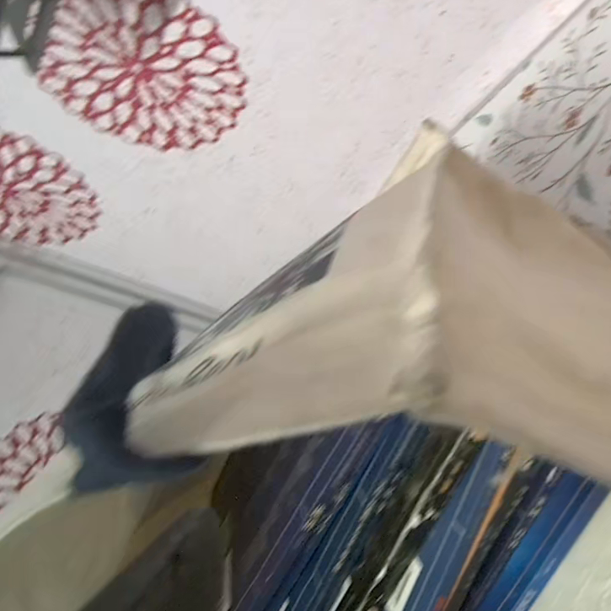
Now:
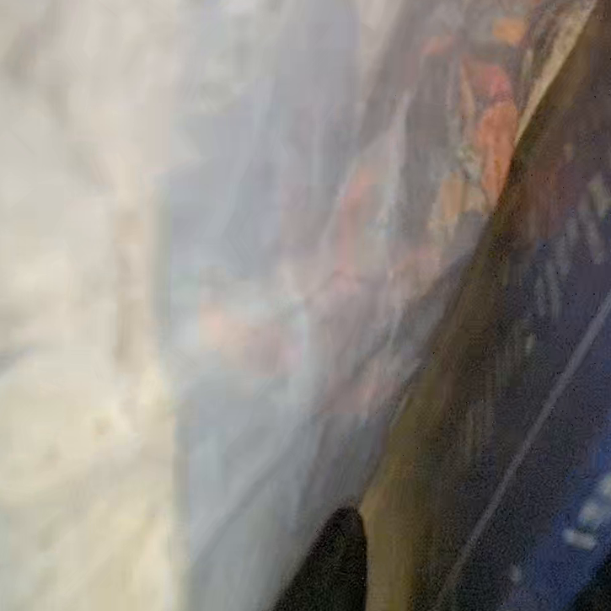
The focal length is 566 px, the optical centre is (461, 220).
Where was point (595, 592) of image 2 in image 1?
on the gripper
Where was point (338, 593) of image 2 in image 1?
on the gripper
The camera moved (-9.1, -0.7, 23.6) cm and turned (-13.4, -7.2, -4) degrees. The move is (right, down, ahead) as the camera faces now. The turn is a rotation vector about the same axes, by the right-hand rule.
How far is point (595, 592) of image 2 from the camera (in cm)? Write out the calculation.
Match in image 1: it moves with the camera, so can't triangulate
Estimated depth ≈ 7.4 cm
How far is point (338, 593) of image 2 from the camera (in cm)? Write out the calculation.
Match in image 1: it moves with the camera, so can't triangulate
Estimated depth ≈ 7.5 cm
